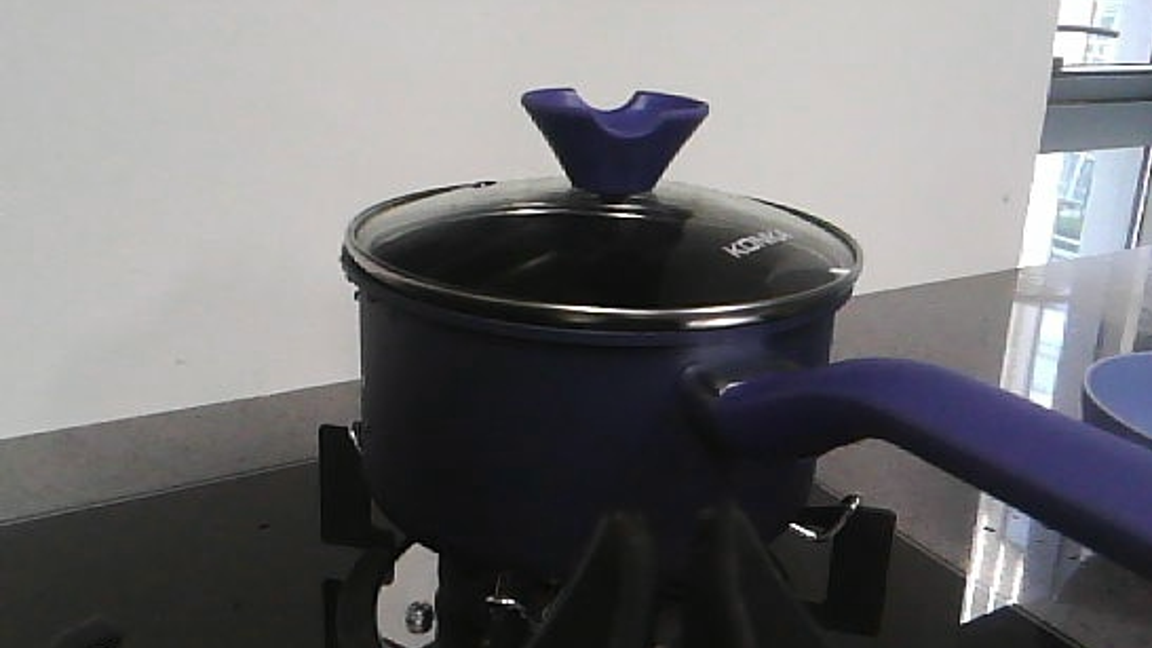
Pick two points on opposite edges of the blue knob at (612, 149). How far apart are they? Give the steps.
True size ≈ 2.9 cm
Opposite edges: (610, 197), (614, 109)
Size in pixels = √((614 − 610)² + (197 − 109)²) = 88 px
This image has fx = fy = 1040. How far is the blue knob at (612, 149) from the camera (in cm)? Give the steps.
Depth = focal length × true size / size in pixels = 1040 × 2.9 / 88 = 34.3 cm
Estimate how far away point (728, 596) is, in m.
0.087
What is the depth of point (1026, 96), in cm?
86.5
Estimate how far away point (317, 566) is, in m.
0.425
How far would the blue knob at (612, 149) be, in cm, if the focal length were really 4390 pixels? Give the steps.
Depth = focal length × true size / size in pixels = 4390 × 2.9 / 88 = 144.7 cm
